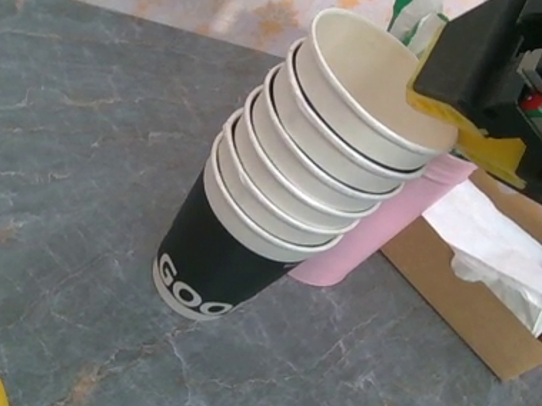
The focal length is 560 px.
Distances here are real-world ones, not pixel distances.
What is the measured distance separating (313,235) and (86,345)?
141 millimetres

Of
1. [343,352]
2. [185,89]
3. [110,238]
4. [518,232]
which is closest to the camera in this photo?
[110,238]

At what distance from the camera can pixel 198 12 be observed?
571 millimetres

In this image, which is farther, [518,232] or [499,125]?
[518,232]

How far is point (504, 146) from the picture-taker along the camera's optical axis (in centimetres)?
24.4

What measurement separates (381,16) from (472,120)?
0.496 meters

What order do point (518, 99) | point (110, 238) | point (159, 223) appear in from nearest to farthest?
point (518, 99), point (110, 238), point (159, 223)

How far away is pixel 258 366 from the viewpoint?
36.8 centimetres

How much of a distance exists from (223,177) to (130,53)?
0.863 ft

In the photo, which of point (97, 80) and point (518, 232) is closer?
point (97, 80)

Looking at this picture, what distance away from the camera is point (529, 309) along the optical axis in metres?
0.455

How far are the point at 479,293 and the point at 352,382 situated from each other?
15.0 cm

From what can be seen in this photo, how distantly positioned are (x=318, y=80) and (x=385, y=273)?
30.8 centimetres

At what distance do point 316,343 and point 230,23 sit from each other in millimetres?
357

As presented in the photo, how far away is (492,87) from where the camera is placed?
20.2cm

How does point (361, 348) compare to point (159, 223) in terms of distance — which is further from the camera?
point (361, 348)

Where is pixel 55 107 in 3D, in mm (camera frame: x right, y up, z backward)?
(-155, 68, -403)

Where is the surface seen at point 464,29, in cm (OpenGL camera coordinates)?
(7.9, 7.1, -22.8)

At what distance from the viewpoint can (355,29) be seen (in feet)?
0.899

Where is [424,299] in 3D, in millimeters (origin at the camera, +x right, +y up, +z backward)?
(140, -88, -516)

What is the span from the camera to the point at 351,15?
269mm

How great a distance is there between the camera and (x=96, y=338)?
0.317 m

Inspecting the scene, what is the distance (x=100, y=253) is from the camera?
352 millimetres
